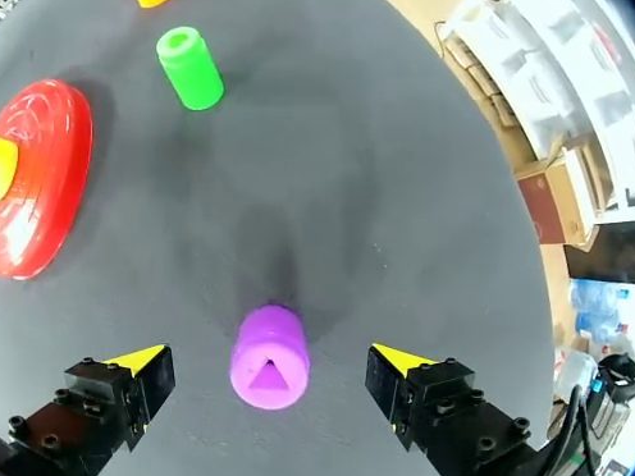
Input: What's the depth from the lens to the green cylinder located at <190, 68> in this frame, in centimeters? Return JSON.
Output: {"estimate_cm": 11.0}
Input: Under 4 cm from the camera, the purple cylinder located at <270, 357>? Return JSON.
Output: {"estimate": false}
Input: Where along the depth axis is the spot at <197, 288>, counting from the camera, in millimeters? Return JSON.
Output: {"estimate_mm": 139}
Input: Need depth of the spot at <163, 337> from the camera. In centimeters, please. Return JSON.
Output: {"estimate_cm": 13.5}
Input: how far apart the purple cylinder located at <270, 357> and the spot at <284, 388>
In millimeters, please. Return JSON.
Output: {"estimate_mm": 14}
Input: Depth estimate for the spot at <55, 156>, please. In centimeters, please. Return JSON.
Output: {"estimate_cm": 11.0}
